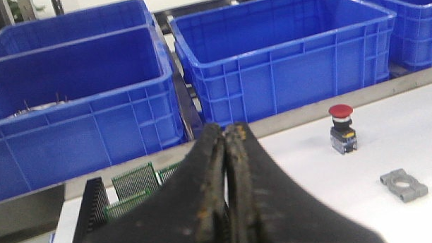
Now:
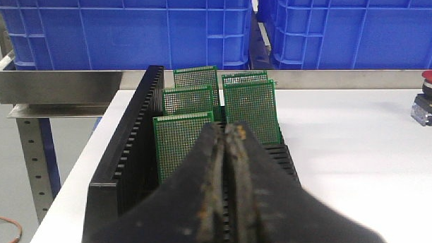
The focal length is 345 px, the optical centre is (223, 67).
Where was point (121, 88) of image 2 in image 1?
[66, 199]
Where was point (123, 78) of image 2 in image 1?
[66, 189]
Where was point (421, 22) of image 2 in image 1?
[318, 60]
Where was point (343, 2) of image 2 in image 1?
[250, 63]
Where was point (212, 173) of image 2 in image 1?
on the gripper
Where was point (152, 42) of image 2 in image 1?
[86, 146]
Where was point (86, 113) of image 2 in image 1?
[37, 233]
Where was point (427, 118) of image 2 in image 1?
[344, 147]
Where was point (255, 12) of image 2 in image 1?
[182, 75]
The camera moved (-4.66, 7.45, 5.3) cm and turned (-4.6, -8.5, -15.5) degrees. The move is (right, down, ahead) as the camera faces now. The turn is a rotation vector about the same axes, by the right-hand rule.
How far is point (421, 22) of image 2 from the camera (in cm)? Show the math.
In image 1: (318, 60)
Lens distortion: small
Corrected for the turn = (318, 60) rotated by (4.6, 8.5, 15.5) degrees = (378, 66)
Disparity in y = 66 - 22 = 44 px
Pixels from centre = 66 - 67 = -1 px
Depth = (focal length * move down - pixels from centre * move ahead) / disparity = (345 * 7.45 - (-1) * 5.3) / 44 = (2570.25 - (-5.3)) / 44 = 2575.55 / 44 = 58.5 cm
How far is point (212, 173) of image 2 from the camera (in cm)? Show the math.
In image 1: it moves with the camera, so can't triangulate
Depth ~ 8.7 cm
